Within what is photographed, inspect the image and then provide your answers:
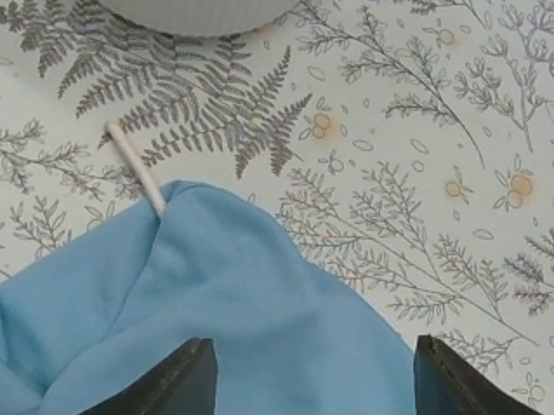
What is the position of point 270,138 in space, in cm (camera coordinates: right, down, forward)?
(-0.3, -3.4, 35.0)

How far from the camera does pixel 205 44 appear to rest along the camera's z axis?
0.356m

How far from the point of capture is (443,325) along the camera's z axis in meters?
0.341

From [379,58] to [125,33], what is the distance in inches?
5.22

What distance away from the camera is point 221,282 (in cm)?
30.6

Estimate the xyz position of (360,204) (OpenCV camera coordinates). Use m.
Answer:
(0.043, -0.001, 0.350)

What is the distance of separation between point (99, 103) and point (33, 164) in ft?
0.140

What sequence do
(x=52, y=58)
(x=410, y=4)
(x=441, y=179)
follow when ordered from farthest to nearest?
(x=410, y=4)
(x=441, y=179)
(x=52, y=58)

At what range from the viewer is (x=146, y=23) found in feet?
1.064

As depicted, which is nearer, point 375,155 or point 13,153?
point 13,153

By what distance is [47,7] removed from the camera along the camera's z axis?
1.131 ft

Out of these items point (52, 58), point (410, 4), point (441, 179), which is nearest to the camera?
point (52, 58)

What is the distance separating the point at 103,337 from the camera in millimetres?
299

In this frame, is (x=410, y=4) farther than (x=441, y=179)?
Yes

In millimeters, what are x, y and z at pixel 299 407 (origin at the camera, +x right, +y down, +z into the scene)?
(10, 89, 299)

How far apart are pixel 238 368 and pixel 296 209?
0.087 metres

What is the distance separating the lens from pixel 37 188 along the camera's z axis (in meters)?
0.320

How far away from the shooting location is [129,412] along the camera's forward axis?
98 millimetres

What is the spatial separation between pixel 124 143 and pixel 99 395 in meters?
0.117

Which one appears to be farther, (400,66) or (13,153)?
(400,66)

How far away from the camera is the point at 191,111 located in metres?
0.345

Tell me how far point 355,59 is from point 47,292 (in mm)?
196

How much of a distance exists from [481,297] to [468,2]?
172 mm
